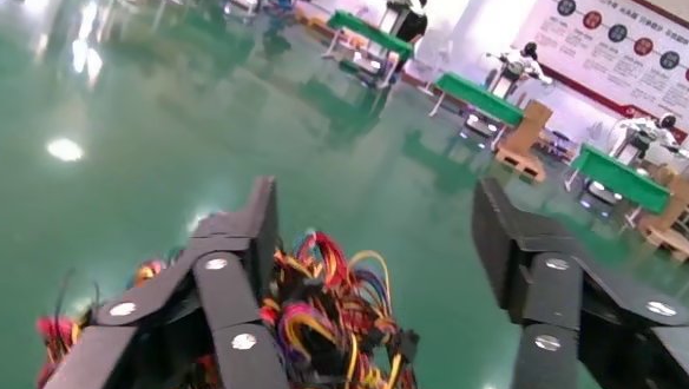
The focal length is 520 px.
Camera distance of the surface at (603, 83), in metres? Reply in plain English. 5.70 m or so.
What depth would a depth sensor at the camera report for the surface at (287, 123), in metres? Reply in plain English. 3.31 m.
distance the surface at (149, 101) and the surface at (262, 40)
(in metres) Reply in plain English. That's roughly 2.26 m.
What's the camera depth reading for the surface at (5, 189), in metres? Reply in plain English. Roughly 1.67 m from the viewpoint.
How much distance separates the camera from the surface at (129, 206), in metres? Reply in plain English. I'd say 1.90 m.
